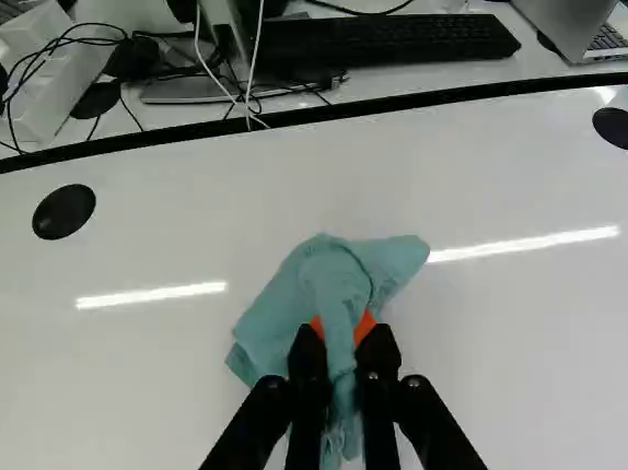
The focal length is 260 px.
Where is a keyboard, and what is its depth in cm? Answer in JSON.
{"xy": [387, 39], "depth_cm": 41.8}
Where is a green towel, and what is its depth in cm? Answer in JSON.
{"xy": [337, 295], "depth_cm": 15.2}
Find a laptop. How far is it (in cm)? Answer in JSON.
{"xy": [585, 28], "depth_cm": 38.3}
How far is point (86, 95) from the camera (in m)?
0.43
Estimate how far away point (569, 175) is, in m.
0.35
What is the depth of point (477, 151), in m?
0.37
